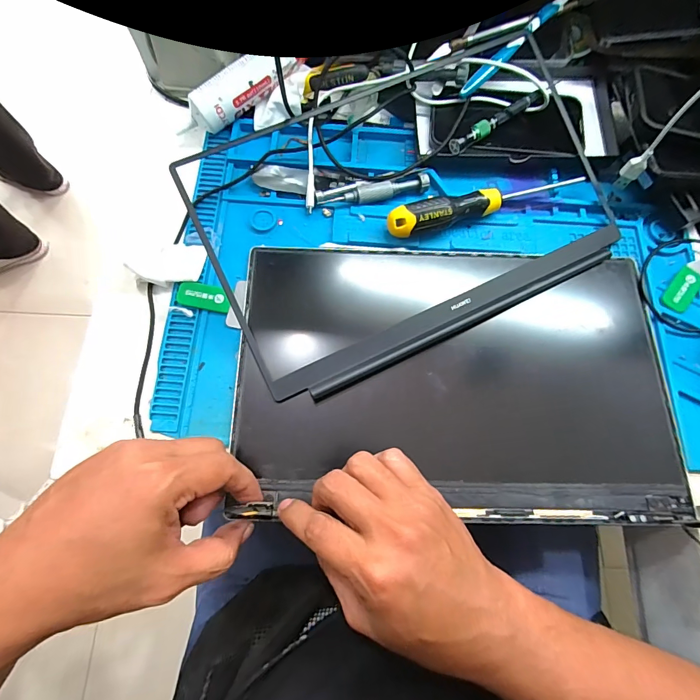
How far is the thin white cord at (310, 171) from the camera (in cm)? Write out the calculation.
Edge pixels: (312, 117), (310, 213)
Actual size parallel to the image plane: about 9.1 cm
Apparent size = sqrt((312 - 310)^2 + (213 - 117)^2) = 96 px
Focal length: about 380 px
Distance = focal length * actual size / apparent size = 380 * 9.1 / 96 = 36.0 cm
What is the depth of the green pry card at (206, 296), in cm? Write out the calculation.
Edge pixels: (175, 296), (230, 304)
Actual size parallel to the image plane: about 4.8 cm
Apparent size = sqrt((230 - 175)^2 + (304 - 296)^2) = 56 px
Distance = focal length * actual size / apparent size = 380 * 4.8 / 56 = 32.6 cm
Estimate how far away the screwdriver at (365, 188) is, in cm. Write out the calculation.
Edge pixels: (316, 200), (430, 182)
Actual size parallel to the image plane: about 11.0 cm
Apparent size = sqrt((430 - 316)^2 + (200 - 182)^2) = 115 px
Distance = focal length * actual size / apparent size = 380 * 11.0 / 115 = 36.3 cm
